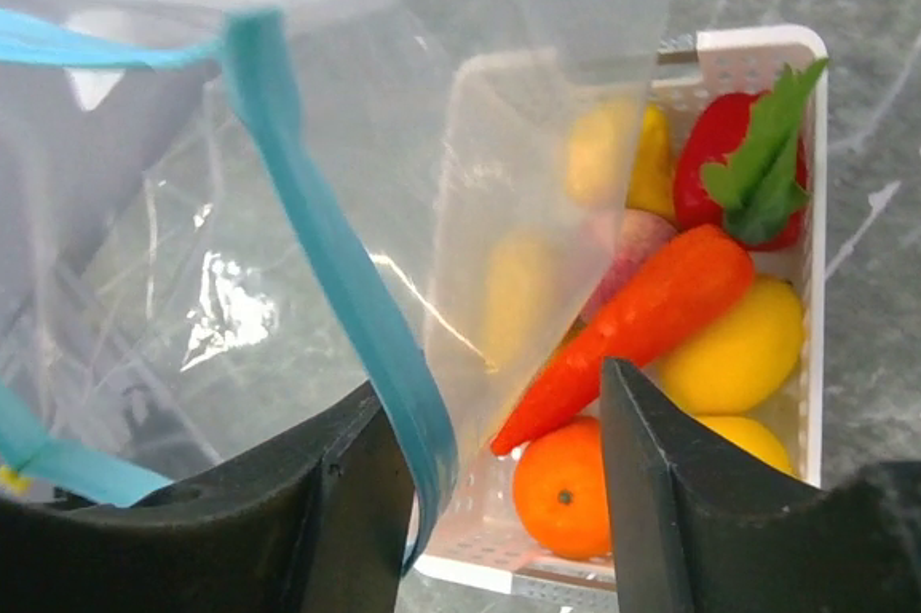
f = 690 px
Q1. If the image is revealed gradually from the bottom up, which of the carrot or the orange at (559, 476) appears last?
A1. the carrot

Q2. The arm sets a ruler down so it separates the orange at (559, 476) from the red pepper at (765, 217). Which side of the ruler is the orange at (559, 476) on in the image, left or right?
A2. left

Q3. Swiping the red pepper at (765, 217) toward the gripper: right or left, from the camera's view?
A3. left

Q4. In a y-up frame laid over the photo, is the y component of the offset vector from the carrot toward the orange at (559, 476) negative or positive?
A4. negative

